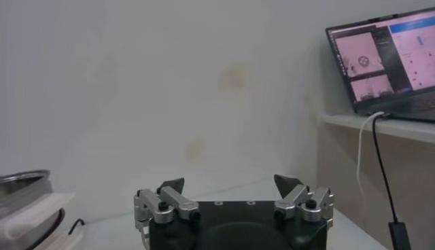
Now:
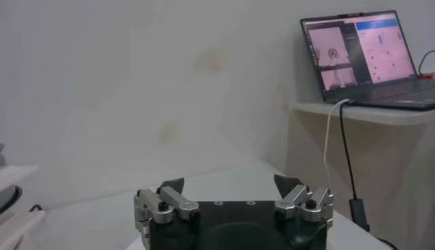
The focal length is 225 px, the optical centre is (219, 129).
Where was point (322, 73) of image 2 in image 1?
[352, 83]
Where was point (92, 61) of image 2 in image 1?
[124, 87]
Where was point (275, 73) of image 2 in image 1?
[301, 85]
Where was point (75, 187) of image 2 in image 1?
[112, 203]
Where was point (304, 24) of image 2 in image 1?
[330, 33]
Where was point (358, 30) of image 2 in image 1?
[392, 34]
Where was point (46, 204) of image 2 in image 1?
[88, 219]
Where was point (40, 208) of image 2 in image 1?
[83, 223]
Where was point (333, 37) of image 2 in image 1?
[363, 44]
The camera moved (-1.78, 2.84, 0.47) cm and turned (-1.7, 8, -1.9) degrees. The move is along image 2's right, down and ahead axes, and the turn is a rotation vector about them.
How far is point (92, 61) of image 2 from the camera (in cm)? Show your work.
Match in image 1: (124, 87)
Lens distortion: small
Corrected for the turn = (124, 87) rotated by (1.7, -8, 1.9) degrees = (85, 73)
Shift in y = 73 - 61 = 12 px
Pixels from centre = 73 - 129 = -56 px
Depth = (focal length × move down - pixels from centre × move ahead) / shift = (225 × 2.84 - (-56) × 0.47) / 12 = (639 - (-26.32)) / 12 = 665.32 / 12 = 55.4 cm
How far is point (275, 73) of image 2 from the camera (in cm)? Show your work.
Match in image 1: (301, 85)
Lens distortion: small
Corrected for the turn = (301, 85) rotated by (1.7, -8, 1.9) degrees = (269, 82)
Shift in y = 82 - 73 = 9 px, too small to triangulate
Depth ≈ 69.0 cm
